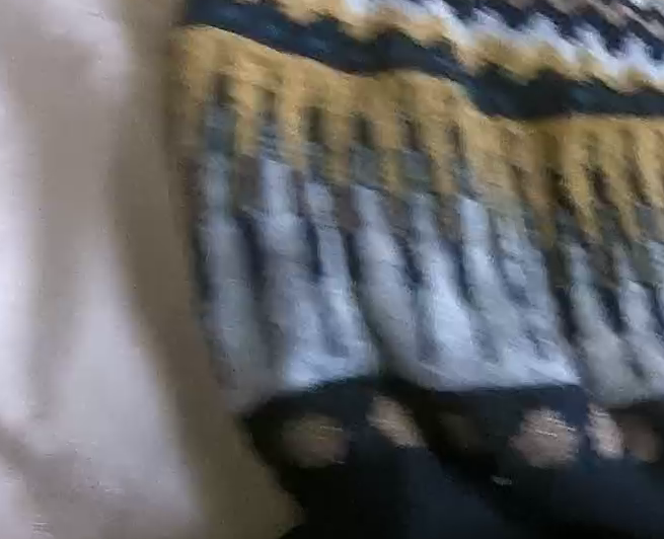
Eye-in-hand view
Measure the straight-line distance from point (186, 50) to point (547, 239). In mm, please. 95 mm
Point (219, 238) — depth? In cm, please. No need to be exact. 14 cm
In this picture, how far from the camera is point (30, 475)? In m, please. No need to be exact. 0.12 m
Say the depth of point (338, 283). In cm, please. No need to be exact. 14 cm
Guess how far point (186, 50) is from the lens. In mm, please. 166 mm
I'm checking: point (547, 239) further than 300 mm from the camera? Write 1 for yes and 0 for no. 0
